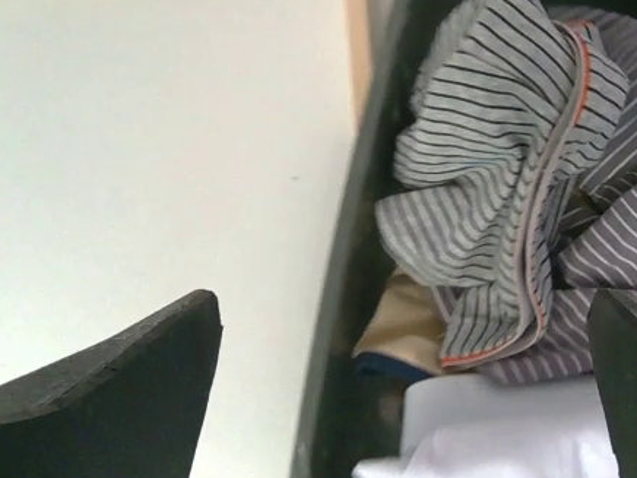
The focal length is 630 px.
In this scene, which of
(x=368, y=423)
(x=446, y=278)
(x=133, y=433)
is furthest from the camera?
(x=368, y=423)

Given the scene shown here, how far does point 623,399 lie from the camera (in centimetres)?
12.0

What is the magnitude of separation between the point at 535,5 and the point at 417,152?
3.21 inches

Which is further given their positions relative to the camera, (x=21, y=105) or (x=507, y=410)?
(x=21, y=105)

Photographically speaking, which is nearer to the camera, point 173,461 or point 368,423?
point 173,461

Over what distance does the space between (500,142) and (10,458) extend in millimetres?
211

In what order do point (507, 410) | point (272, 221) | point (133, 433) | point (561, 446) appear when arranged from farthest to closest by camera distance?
point (272, 221) > point (507, 410) > point (561, 446) > point (133, 433)

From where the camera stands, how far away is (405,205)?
0.294m

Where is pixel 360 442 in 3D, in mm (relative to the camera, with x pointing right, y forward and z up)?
(21, 315, -101)

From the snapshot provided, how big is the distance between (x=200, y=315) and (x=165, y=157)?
263 mm

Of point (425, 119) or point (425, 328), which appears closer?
point (425, 119)

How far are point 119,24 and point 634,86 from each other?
302 mm

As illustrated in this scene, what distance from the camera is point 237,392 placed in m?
0.364

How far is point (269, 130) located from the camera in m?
0.373

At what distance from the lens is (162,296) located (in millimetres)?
378

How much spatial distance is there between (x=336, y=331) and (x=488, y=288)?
0.074 meters

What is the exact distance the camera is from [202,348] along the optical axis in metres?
0.142

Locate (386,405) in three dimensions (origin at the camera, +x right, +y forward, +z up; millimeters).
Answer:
(35, 318, -84)

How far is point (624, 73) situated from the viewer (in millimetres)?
260

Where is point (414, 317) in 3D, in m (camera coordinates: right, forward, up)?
(0.048, 0.310, -0.039)

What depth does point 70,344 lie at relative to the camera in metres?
0.388

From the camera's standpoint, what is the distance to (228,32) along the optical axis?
1.263 ft

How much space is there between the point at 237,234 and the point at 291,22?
0.129 metres
